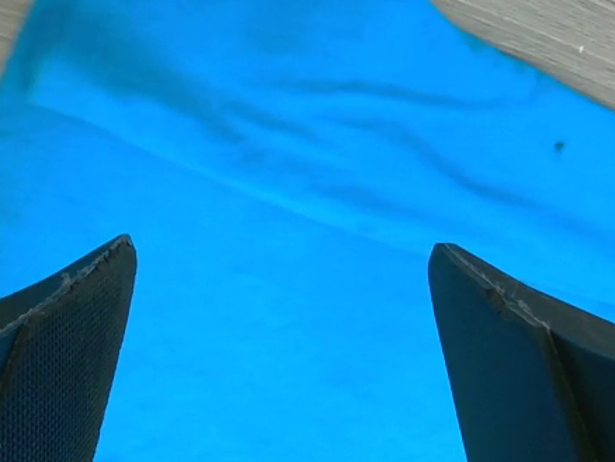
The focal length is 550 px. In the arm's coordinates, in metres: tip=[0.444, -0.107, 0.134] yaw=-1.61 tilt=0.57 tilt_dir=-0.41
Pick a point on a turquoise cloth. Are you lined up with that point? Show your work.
Turquoise cloth: pixel (225, 94)
Spot straight below the gripper: (230, 136)
Gap right in the picture ≈ -0.002 m
Gap up in the picture ≈ 0.020 m
Picture right, in the arm's axes = (cos(yaw), sin(yaw)) = (cos(-1.61), sin(-1.61)) = (-0.039, -0.999)
Picture up, in the arm's axes = (-sin(yaw), cos(yaw)) = (0.999, -0.039)
Move = gap right × picture right + gap up × picture up = -0.002 × (-0.039, -0.999) + 0.020 × (0.999, -0.039) = (0.020, 0.001) m
Target = tip + move = (0.444, -0.107) + (0.020, 0.001) = (0.464, -0.106) m
Distance to move = √(0.020² + 0.001²) = 0.02002 m
Lined up (within 0.02 m)? 0.02002 ≥ 0.02, so no
